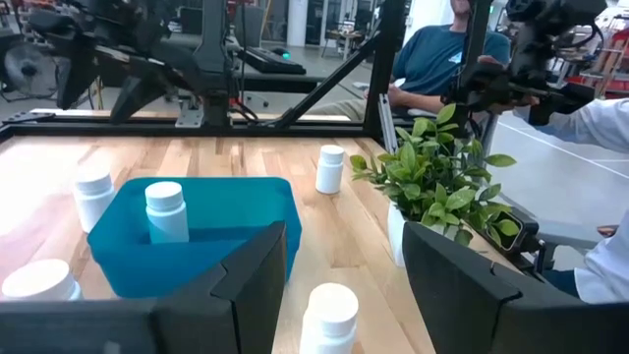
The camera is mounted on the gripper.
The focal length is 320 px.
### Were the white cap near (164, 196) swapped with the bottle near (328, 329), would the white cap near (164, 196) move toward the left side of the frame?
no

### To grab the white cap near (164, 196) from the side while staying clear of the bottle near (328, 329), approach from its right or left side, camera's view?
left

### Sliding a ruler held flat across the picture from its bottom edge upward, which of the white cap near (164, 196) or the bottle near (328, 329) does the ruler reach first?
the bottle

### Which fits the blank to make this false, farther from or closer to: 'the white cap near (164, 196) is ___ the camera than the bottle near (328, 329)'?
closer to

